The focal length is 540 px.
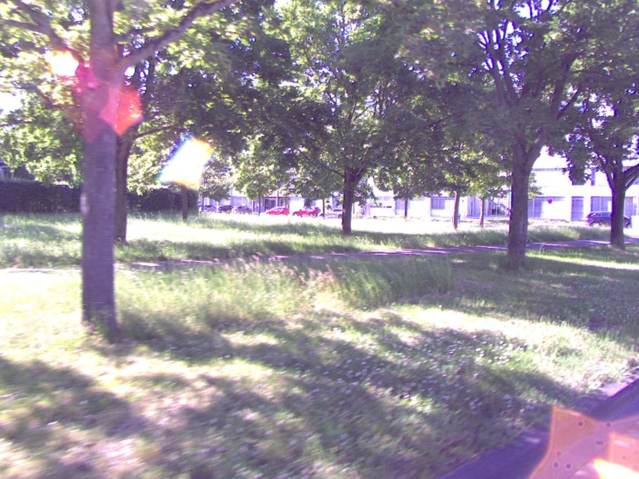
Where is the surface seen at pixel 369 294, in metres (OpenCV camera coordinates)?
(0.68, 0.74, 7.78)

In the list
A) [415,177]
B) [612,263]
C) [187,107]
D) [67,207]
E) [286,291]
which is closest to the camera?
[286,291]

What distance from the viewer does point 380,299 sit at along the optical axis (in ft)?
25.1

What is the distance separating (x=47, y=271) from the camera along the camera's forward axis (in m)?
6.95

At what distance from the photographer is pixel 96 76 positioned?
5335mm

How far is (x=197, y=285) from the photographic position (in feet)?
21.9

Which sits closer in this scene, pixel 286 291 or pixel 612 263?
pixel 286 291

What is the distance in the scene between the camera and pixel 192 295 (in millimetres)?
6584

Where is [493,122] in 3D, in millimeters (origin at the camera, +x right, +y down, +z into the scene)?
(2857, -1882, 9313)

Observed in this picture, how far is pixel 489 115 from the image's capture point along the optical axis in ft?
30.6

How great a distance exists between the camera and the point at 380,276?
8.43 meters

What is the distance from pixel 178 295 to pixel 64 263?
6.39 metres

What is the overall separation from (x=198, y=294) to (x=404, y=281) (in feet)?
10.7

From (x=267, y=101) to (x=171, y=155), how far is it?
12.8 metres

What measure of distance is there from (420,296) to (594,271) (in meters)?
5.76

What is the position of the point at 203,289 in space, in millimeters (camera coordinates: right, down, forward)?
(-1451, 603, 6691)

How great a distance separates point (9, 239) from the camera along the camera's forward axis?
12.0 m

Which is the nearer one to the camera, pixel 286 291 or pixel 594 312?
pixel 286 291

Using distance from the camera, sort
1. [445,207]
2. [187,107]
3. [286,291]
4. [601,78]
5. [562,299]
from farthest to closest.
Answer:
[445,207] → [601,78] → [187,107] → [562,299] → [286,291]

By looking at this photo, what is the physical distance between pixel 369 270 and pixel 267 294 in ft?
7.64

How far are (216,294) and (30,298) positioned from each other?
2140 mm

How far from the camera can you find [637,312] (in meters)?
7.79

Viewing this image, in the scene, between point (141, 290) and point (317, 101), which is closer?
point (141, 290)
